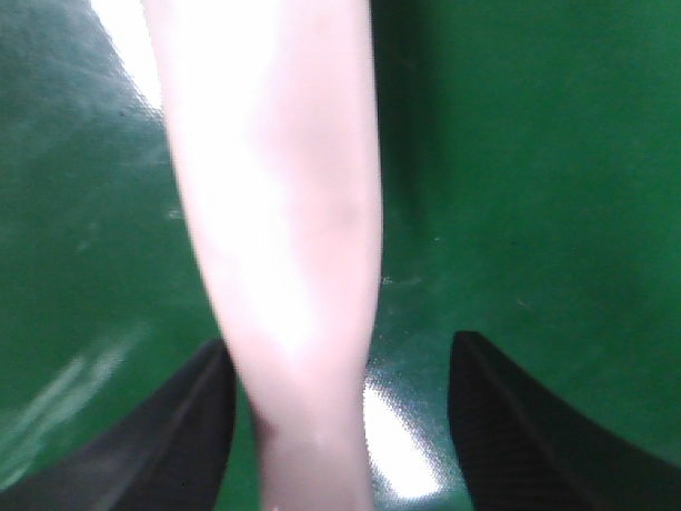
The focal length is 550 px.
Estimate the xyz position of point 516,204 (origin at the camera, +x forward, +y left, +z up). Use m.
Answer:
(0.169, -0.054, 0.016)

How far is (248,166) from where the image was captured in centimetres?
9.4

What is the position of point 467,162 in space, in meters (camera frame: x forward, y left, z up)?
(0.165, -0.038, 0.028)

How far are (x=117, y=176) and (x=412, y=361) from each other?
0.360ft

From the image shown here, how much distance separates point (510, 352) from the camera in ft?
0.605

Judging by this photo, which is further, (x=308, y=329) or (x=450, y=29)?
(x=450, y=29)

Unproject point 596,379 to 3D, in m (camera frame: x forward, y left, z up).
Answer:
(0.188, -0.086, -0.042)

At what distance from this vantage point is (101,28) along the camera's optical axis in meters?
0.149

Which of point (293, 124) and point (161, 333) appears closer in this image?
point (293, 124)

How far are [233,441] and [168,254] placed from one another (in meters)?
0.069

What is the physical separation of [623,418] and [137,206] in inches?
6.93

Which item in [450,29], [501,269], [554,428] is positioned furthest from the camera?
[501,269]

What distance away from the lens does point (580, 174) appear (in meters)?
0.166

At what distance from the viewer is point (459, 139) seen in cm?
16.2

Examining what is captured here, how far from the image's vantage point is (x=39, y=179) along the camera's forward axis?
0.532 ft

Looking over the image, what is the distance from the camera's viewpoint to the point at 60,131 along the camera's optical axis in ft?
0.519

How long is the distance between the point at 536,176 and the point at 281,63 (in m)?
0.104

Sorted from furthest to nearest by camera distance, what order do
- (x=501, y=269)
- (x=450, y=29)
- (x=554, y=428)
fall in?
(x=501, y=269) > (x=450, y=29) > (x=554, y=428)

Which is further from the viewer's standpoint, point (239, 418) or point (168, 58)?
point (239, 418)

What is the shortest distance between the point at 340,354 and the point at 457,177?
79 millimetres

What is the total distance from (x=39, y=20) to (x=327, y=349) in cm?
12.2

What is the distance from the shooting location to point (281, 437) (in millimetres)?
115

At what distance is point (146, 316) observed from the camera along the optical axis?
0.176 metres
